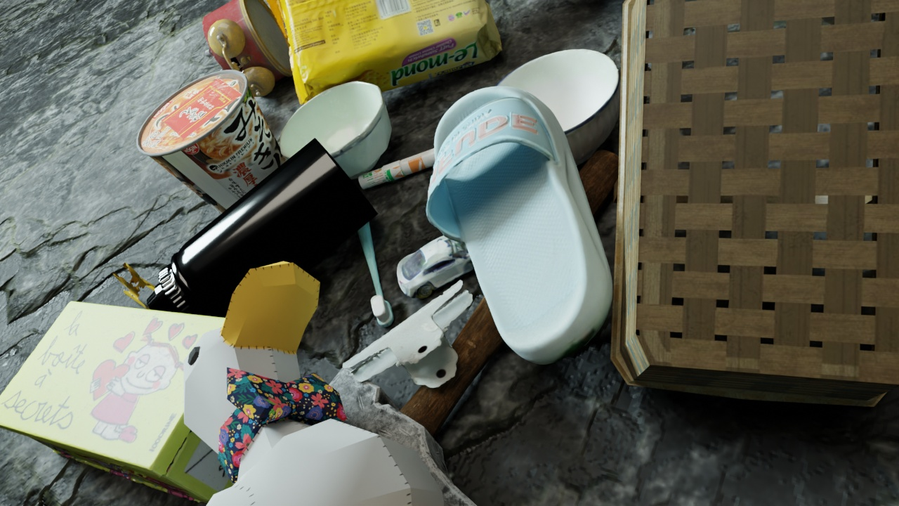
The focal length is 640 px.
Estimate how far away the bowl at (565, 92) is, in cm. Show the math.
Endpoints: (525, 63), (603, 143)
True size ≈ 9.6 cm
Apparent size = √((603 − 525)² + (143 − 63)²) = 112 px
Distance = focal length × true size ÷ apparent size = 640 × 9.6 ÷ 112 = 54.9 cm
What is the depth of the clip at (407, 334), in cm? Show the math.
Endpoints: (355, 379), (473, 296)
True size ≈ 9.6 cm
Apparent size = √((473 − 355)² + (379 − 296)²) = 144 px
Distance = focal length × true size ÷ apparent size = 640 × 9.6 ÷ 144 = 42.7 cm
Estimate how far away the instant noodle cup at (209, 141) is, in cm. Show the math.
Endpoints: (147, 155), (245, 75)
True size ≈ 13.1 cm
Apparent size = √((245 − 147)² + (155 − 75)²) = 127 px
Distance = focal length × true size ÷ apparent size = 640 × 13.1 ÷ 127 = 66.0 cm
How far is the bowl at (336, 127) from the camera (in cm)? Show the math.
Endpoints: (280, 132), (391, 132)
True size ≈ 11.4 cm
Apparent size = 391 − 280 = 111 px
Distance = focal length × true size ÷ apparent size = 640 × 11.4 ÷ 111 = 65.7 cm
